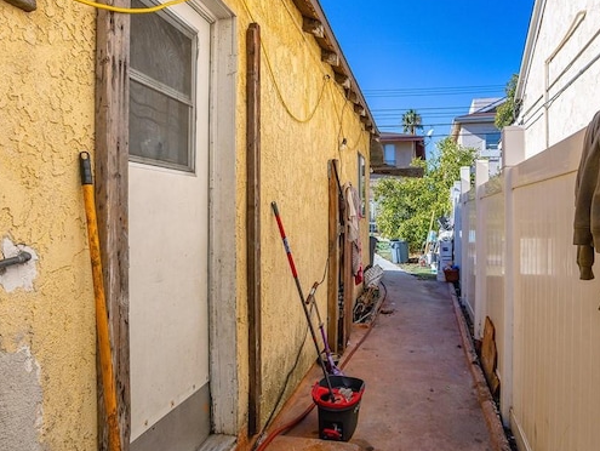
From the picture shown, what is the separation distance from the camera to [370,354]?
5371 mm

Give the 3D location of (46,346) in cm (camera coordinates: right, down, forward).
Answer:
(-83, 40, 141)

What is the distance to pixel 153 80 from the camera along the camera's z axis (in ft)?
7.32

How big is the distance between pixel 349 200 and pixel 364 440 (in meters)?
3.45

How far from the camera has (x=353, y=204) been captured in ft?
20.4

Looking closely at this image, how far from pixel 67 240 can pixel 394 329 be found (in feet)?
18.9

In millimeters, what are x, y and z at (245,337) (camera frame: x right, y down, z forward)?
(-374, 778, 2887)

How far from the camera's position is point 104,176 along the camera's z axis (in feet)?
5.19

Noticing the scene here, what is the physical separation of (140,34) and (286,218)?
2.04m

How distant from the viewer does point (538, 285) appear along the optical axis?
2579 millimetres

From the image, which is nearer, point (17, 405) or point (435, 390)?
point (17, 405)

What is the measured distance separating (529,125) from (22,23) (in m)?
10.4

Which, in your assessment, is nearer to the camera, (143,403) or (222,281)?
(143,403)

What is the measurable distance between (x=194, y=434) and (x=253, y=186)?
5.38ft

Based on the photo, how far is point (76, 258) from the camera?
152cm

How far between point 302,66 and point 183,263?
2.75 metres

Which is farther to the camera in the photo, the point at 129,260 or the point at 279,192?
the point at 279,192

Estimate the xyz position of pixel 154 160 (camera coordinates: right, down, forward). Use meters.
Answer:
(-0.77, -0.35, 2.24)

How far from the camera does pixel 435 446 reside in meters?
3.17

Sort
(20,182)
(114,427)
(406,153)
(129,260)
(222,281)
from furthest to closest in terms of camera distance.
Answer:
1. (406,153)
2. (222,281)
3. (129,260)
4. (114,427)
5. (20,182)

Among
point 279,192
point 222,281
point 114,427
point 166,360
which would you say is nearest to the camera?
point 114,427

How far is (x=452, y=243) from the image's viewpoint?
432 inches

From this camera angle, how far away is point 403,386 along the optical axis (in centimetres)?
432
